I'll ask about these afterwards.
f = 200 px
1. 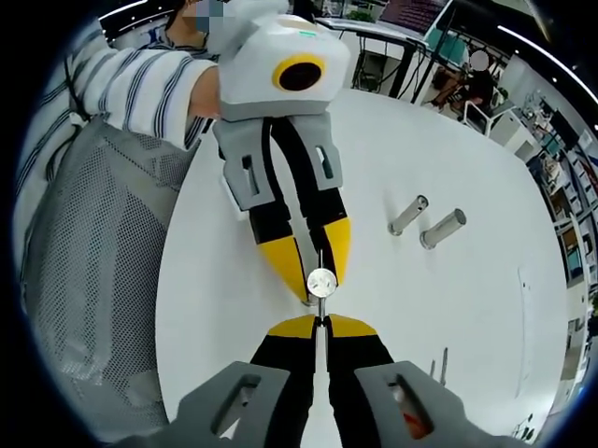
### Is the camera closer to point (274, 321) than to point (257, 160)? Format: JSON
{"result": false}

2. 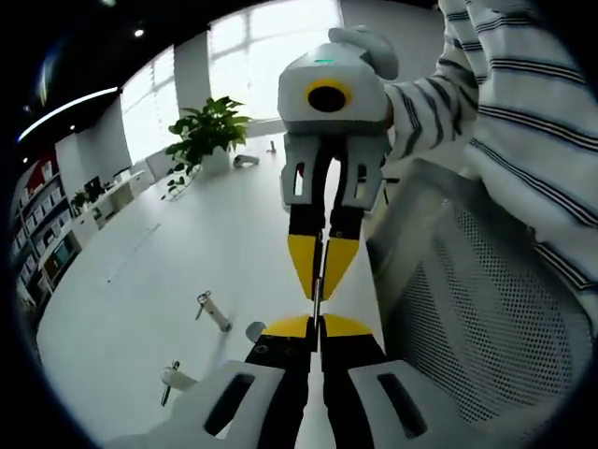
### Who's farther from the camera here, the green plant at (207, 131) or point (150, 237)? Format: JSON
{"result": "green plant at (207, 131)"}

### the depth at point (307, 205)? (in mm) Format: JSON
{"result_mm": 140}

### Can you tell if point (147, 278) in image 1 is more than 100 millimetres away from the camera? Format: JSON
{"result": true}

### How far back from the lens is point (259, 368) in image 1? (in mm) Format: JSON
{"result_mm": 52}

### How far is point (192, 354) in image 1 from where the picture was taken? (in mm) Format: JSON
{"result_mm": 134}

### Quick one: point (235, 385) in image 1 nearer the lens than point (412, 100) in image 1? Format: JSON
{"result": true}

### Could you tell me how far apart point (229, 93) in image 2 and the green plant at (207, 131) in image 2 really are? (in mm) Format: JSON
{"result_mm": 1962}

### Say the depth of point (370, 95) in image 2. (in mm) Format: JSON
{"result_mm": 97}

